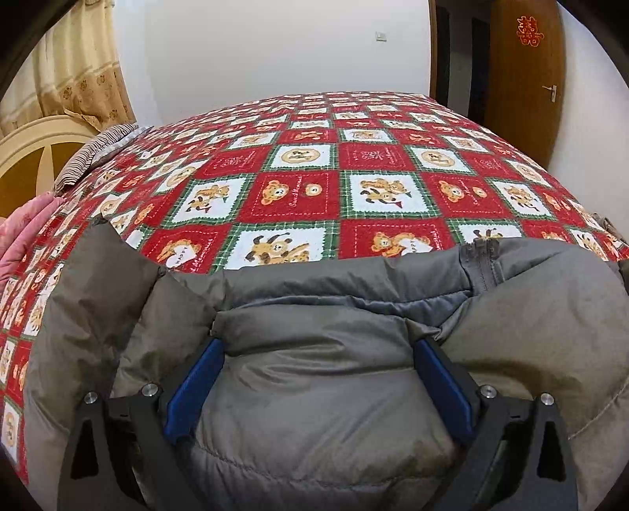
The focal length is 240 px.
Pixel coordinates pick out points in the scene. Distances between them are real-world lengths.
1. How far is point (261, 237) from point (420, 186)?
0.177 m
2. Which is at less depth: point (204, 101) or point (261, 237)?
point (261, 237)
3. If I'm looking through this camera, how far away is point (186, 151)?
0.437 m
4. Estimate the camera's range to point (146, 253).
0.194 m
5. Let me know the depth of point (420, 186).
0.239 m
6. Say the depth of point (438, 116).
0.491 m
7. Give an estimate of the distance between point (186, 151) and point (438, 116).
0.637 m
